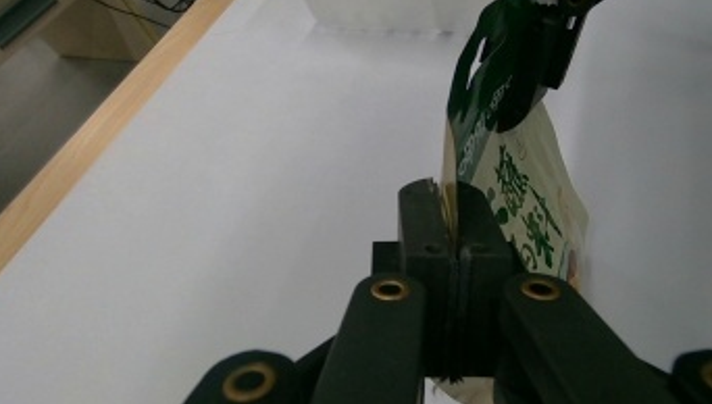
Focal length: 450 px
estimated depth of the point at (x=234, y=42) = 46 cm.
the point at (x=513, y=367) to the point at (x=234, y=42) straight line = 45 cm.
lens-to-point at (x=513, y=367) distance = 7 cm.
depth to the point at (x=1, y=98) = 178 cm.
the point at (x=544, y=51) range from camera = 12 cm.
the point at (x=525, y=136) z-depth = 16 cm.
